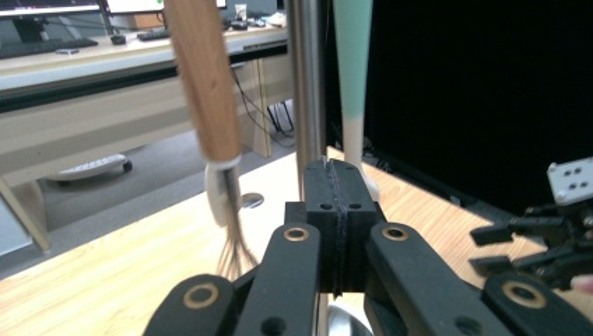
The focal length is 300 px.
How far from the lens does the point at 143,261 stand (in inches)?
17.23

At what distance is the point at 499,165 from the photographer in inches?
41.22

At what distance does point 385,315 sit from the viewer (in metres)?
0.072

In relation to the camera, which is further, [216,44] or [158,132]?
[158,132]

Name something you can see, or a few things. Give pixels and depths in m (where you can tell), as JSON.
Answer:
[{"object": "spatula", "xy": [354, 69]}, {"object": "whisk", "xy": [210, 105], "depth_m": 0.105}]

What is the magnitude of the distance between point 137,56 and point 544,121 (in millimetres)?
1432

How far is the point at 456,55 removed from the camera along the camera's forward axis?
1027mm

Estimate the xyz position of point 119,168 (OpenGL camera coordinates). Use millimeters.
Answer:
(-1055, -8, -1807)

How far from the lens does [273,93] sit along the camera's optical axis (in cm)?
164.7

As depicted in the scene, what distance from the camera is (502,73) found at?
94.1cm

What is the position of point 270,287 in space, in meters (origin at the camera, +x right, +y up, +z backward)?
(-0.005, -0.022, -0.055)

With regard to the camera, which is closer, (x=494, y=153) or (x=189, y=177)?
(x=494, y=153)

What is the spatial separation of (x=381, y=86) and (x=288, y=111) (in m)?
0.857

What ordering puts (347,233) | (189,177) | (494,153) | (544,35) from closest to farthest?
(347,233), (544,35), (494,153), (189,177)

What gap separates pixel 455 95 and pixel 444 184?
14.45 inches

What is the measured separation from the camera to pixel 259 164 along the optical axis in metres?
1.769

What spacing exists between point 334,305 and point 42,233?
1455mm

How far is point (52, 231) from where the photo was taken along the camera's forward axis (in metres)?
1.374
